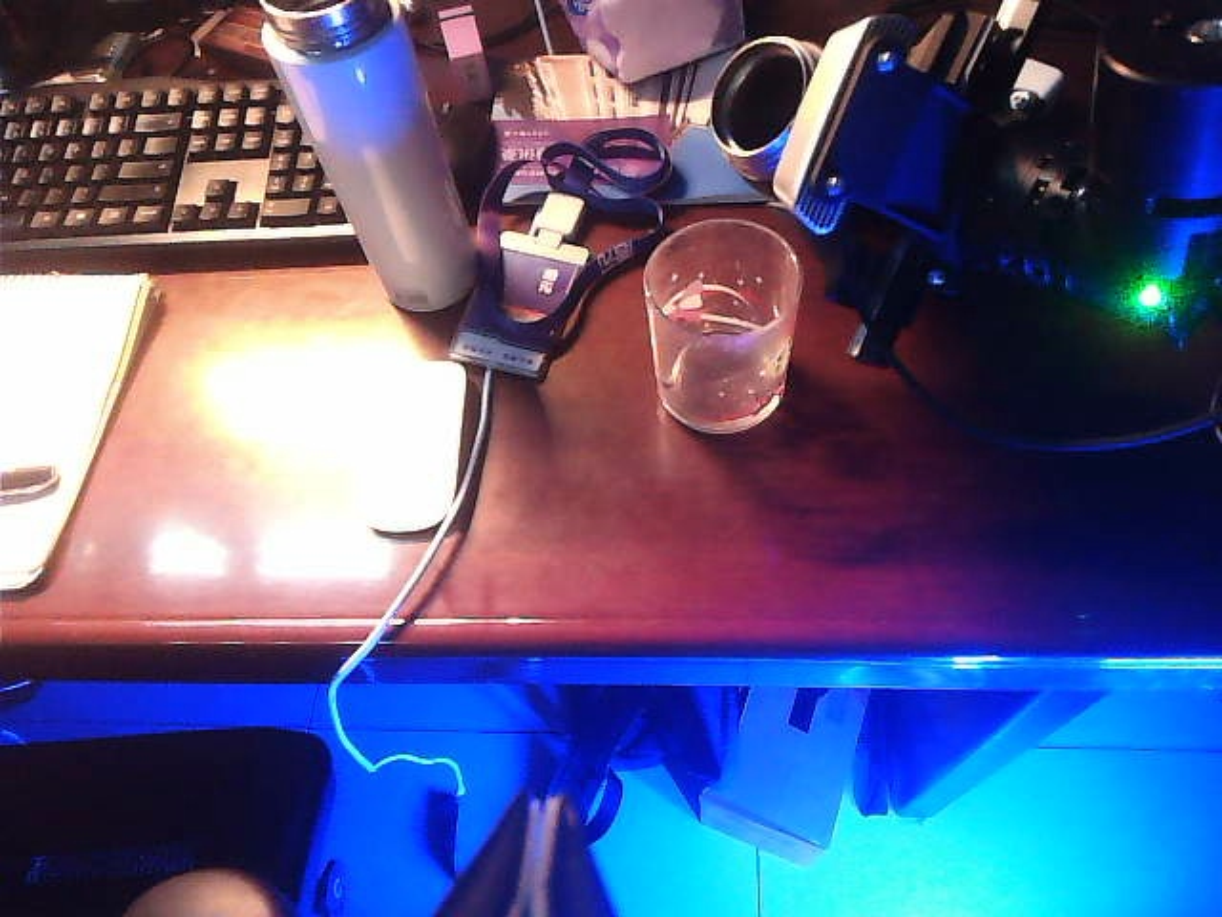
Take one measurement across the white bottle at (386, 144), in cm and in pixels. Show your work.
Real span ≈ 6.4 cm
Endpoints: (322, 164), (437, 130)
Span in the image = √((437 - 322)² + (164 - 130)²) = 120 px
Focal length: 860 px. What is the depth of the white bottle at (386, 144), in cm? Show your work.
Distance from the camera = focal length · real span / span in the image = 860 · 6.4 / 120 = 45.9 cm
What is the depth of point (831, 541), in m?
0.46
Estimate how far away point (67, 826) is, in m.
0.68
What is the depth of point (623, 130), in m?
0.60
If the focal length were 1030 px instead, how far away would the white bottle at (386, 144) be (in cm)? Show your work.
Distance from the camera = focal length · real span / span in the image = 1030 · 6.4 / 120 = 54.9 cm
